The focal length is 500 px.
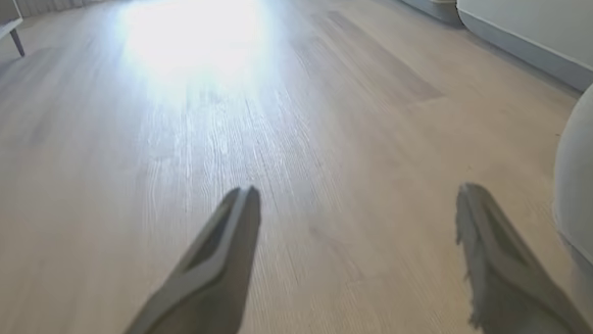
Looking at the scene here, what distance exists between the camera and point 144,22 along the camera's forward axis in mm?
2745

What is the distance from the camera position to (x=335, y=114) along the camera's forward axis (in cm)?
138.4

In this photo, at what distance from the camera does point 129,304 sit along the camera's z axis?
901 millimetres

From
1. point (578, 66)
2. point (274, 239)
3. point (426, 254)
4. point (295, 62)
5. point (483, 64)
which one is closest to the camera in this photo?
point (426, 254)

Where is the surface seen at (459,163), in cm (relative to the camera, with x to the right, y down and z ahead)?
(35.6, -0.5, 106.6)

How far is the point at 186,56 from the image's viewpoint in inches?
82.79

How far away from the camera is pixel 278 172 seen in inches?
46.60

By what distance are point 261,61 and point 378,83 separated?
534 millimetres

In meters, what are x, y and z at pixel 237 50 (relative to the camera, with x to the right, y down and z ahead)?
(-0.234, -0.467, 2.048)

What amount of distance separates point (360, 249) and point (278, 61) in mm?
1111

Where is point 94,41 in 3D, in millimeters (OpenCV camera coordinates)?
(-962, -606, 2540)

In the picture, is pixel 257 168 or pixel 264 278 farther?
pixel 257 168

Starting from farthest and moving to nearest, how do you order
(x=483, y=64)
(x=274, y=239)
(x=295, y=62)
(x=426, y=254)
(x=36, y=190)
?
(x=295, y=62), (x=483, y=64), (x=36, y=190), (x=274, y=239), (x=426, y=254)

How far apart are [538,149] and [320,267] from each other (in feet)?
1.86

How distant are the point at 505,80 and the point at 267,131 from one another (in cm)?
71.0

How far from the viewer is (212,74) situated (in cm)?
184.4

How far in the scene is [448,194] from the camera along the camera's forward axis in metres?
0.98

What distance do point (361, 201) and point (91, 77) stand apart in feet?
4.71

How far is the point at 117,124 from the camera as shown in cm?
159.4

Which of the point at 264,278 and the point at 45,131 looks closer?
the point at 264,278

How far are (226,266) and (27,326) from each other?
96.4cm

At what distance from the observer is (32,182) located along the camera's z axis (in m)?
1.37

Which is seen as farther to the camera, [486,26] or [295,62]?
[295,62]
